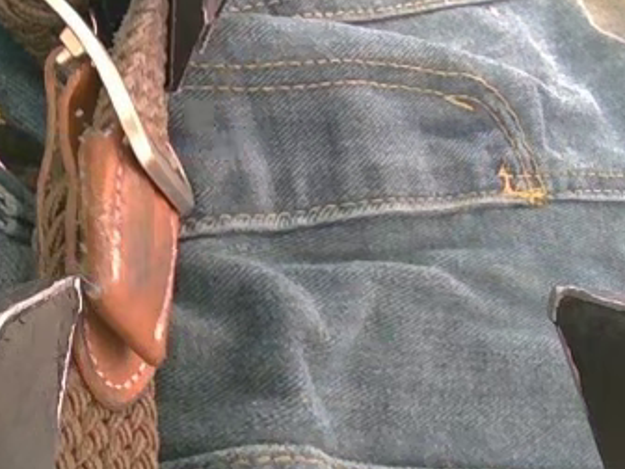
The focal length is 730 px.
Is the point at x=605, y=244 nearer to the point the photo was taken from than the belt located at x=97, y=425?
nope

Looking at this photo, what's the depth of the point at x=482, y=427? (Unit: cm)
17.9 cm

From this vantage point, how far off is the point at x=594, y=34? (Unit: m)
0.267 m

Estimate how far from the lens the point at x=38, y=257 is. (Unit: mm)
120 mm

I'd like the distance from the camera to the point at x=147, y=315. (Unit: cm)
11.7 cm

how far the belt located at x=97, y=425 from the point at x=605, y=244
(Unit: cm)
17.3 cm

